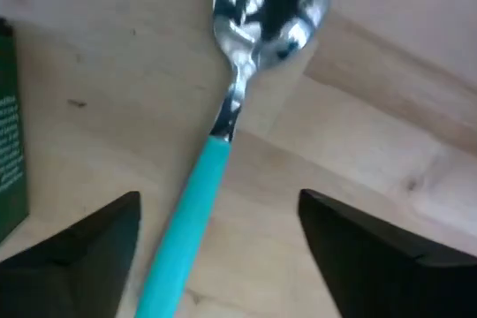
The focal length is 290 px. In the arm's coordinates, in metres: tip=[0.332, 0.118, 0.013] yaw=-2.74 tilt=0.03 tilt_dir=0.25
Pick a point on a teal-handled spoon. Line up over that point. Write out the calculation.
Teal-handled spoon: at (209, 168)
Where the gripper would land: (224, 181)
Gap right in the picture ≈ -0.006 m
Gap up in the picture ≈ 0.011 m
Picture right, in the arm's axes = (cos(yaw), sin(yaw)) = (cos(-2.74), sin(-2.74)) = (-0.920, -0.391)
Picture up, in the arm's axes = (-sin(yaw), cos(yaw)) = (0.391, -0.920)
Move = gap right × picture right + gap up × picture up = -0.006 × (-0.920, -0.391) + 0.011 × (0.391, -0.920) = (0.010, -0.008) m
Target = tip + move = (0.332, 0.118) + (0.010, -0.008) = (0.342, 0.110) m
Distance to move = √(0.010² + (-0.008)²) = 0.013 m
Lined up before moving (within 0.02 m)? 0.013 < 0.02, so yes
